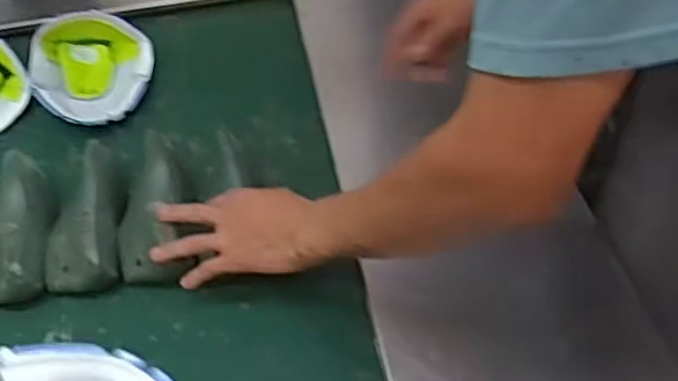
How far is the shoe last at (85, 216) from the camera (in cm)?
76.9
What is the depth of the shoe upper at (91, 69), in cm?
92.6
